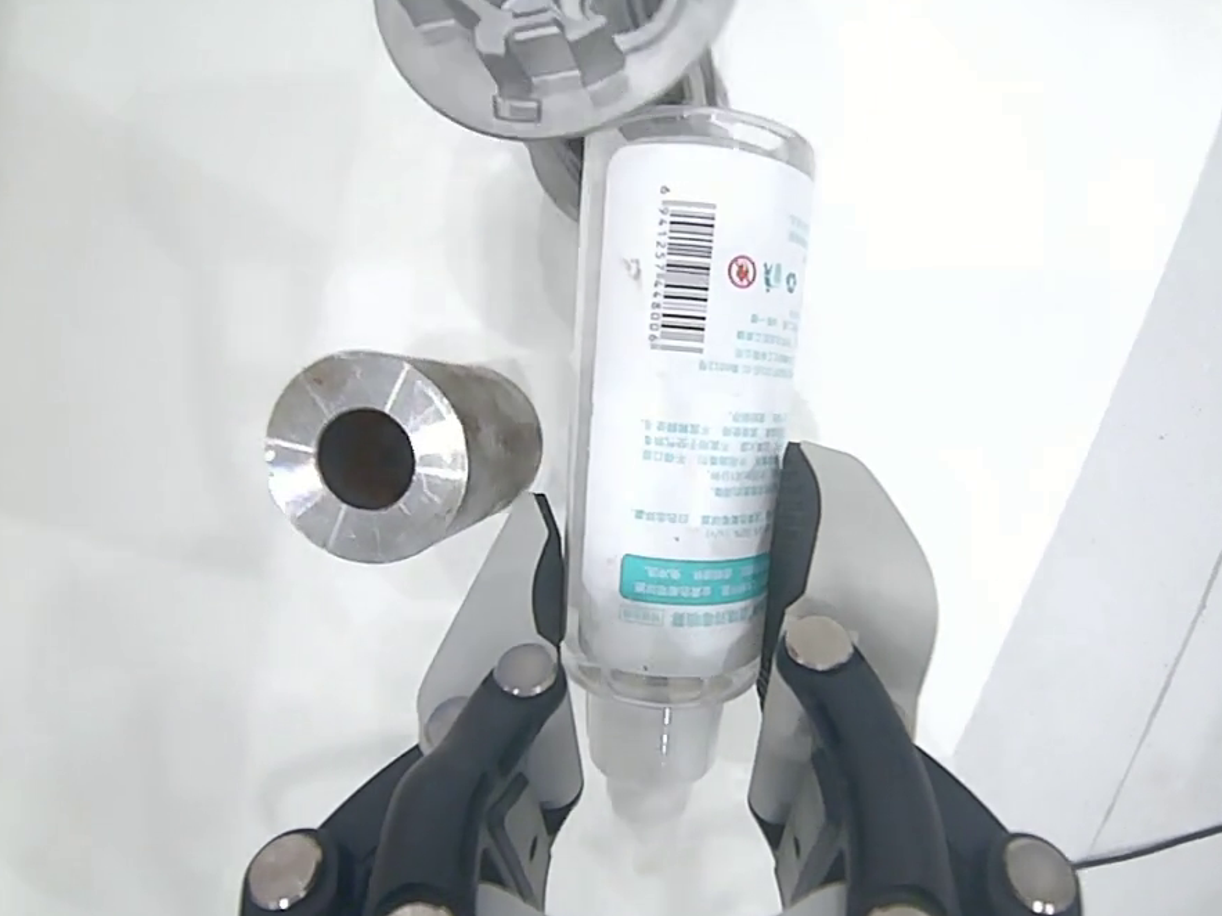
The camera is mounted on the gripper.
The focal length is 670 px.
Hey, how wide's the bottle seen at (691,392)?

3 centimeters

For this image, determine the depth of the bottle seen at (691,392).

10 centimeters

